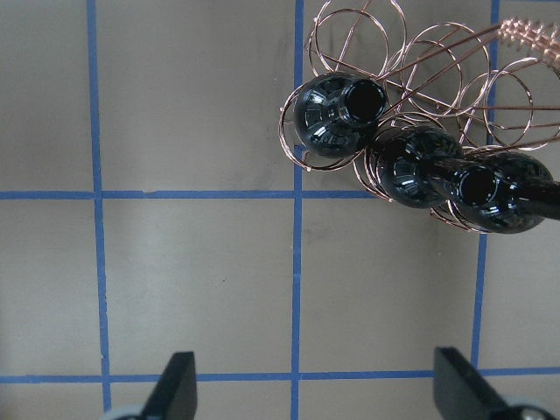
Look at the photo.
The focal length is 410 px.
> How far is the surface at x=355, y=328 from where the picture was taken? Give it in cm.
52.7
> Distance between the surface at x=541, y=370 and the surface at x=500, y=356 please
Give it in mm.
62
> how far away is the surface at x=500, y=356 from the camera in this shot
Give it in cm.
53.9
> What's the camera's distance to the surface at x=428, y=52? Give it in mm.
486
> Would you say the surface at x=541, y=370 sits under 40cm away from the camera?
no
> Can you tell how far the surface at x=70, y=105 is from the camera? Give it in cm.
48.1
